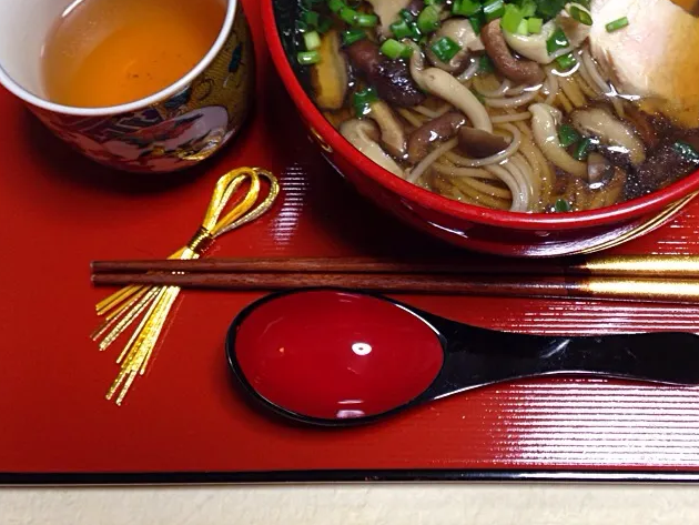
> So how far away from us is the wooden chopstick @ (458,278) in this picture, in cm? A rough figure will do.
34 centimetres
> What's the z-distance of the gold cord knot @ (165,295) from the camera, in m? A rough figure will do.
0.34 metres
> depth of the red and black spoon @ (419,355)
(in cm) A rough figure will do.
33 centimetres
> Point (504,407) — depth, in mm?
327 millimetres
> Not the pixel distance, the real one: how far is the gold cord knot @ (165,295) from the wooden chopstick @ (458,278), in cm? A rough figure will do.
9 centimetres
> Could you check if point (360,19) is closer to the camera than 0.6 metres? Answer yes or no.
yes
